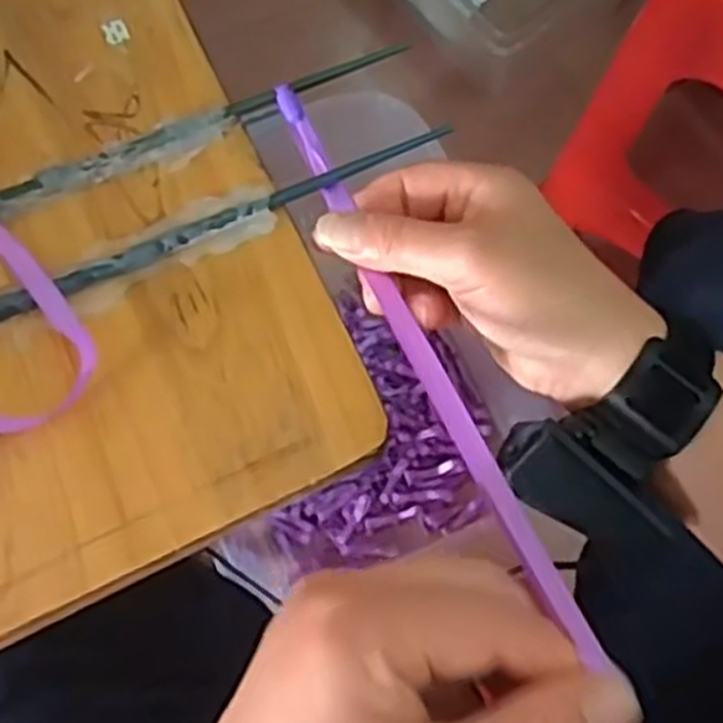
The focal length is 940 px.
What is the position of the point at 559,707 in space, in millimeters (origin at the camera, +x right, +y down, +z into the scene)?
(52, 89, 251)

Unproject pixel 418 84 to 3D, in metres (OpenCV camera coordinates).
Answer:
(0.084, -0.405, 1.342)

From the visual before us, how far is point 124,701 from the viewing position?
571 mm

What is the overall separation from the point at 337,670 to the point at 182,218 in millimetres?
215

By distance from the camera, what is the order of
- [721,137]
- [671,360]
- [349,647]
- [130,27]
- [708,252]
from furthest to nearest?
[721,137] > [708,252] > [130,27] > [671,360] > [349,647]

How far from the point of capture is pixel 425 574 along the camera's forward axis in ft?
0.870

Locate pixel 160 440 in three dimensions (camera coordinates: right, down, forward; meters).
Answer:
(-0.075, 0.029, 0.365)

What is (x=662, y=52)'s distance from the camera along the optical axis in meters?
0.805

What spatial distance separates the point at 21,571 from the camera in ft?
1.161

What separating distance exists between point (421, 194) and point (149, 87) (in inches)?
5.35

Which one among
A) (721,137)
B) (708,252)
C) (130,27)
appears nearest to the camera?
(130,27)

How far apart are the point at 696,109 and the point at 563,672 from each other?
109.9 centimetres

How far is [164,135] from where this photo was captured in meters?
0.405

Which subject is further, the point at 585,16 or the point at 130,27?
the point at 585,16

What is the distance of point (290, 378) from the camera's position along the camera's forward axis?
1.221 feet

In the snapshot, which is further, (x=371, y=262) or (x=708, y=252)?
(x=708, y=252)

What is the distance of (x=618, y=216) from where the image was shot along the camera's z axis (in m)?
1.021

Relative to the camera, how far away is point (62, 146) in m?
0.409

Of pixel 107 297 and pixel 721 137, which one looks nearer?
pixel 107 297

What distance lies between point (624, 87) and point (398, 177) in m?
0.562

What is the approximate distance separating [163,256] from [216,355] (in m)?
0.048

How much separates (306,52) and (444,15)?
0.208 m

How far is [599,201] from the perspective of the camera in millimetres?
1022
